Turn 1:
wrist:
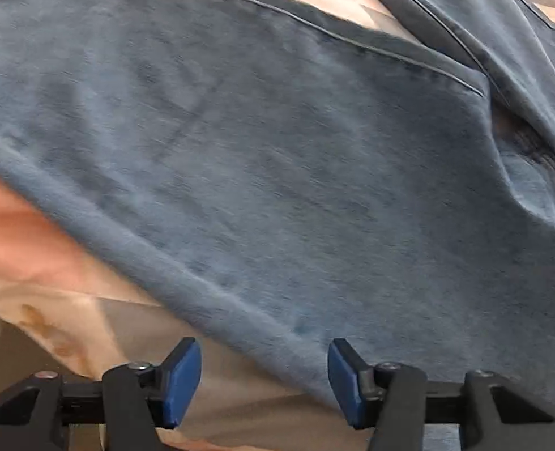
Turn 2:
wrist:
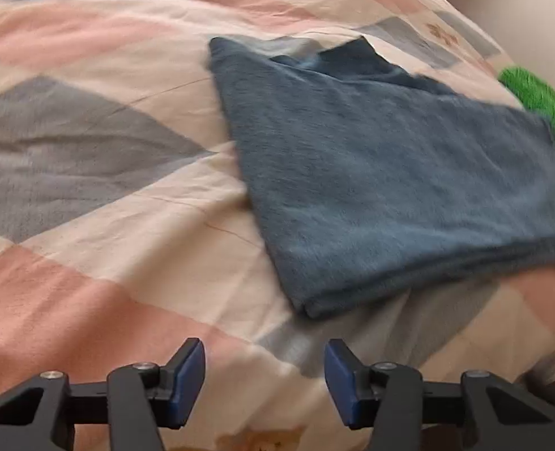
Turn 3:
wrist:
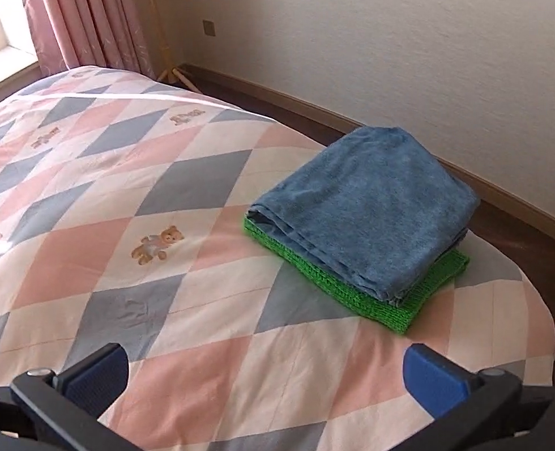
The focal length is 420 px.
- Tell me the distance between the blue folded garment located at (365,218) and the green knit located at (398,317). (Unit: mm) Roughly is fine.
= 152
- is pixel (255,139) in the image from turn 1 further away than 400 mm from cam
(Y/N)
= N
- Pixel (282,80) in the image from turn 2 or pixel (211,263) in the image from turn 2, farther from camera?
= pixel (282,80) in the image from turn 2
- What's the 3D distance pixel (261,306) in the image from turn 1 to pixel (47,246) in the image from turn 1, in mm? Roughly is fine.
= 125
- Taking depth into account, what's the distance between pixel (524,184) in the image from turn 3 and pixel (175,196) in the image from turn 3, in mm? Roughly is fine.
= 1276
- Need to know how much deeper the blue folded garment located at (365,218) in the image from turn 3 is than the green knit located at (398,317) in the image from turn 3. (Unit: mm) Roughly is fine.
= 97
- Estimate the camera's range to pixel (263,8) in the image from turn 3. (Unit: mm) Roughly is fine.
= 1698
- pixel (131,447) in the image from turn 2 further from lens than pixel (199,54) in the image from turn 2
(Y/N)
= N
